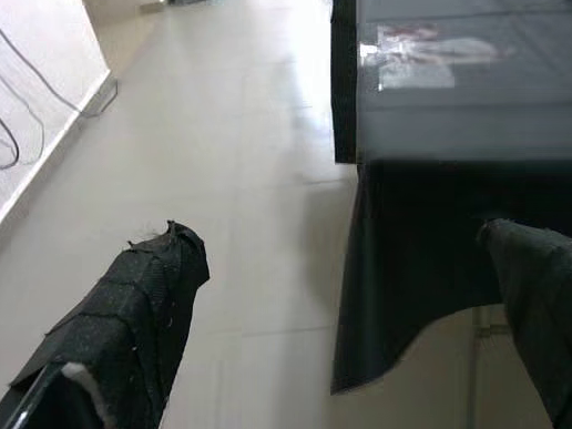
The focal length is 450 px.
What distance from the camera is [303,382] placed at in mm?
930

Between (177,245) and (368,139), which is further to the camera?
(368,139)

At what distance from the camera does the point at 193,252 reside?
97mm

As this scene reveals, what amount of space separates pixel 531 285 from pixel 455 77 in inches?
12.38

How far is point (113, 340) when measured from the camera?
6.6cm

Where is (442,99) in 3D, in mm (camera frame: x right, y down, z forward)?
(119, -88, 331)

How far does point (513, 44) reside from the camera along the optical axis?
0.384 metres

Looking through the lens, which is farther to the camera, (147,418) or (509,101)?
(509,101)

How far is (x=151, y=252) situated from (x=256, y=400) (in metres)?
0.904

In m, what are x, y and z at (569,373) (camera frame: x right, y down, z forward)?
(0.046, 0.026, 0.071)

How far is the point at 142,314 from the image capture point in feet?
0.240

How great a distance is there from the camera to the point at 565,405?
0.237 feet

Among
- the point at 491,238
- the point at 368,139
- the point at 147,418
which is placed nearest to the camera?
the point at 147,418

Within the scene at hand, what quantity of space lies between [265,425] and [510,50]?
2.537 ft

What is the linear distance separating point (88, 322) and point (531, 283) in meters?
0.076

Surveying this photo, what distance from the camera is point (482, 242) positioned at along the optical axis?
0.353 feet

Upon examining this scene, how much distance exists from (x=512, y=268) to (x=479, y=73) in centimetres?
31.3

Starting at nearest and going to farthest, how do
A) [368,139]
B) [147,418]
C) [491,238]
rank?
[147,418]
[491,238]
[368,139]

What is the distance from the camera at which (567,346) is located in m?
0.072

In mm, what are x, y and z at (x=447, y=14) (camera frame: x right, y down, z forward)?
(170, -211, 457)

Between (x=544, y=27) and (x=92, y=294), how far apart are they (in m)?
0.471

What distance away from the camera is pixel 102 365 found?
0.063 m

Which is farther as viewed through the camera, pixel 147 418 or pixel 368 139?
pixel 368 139
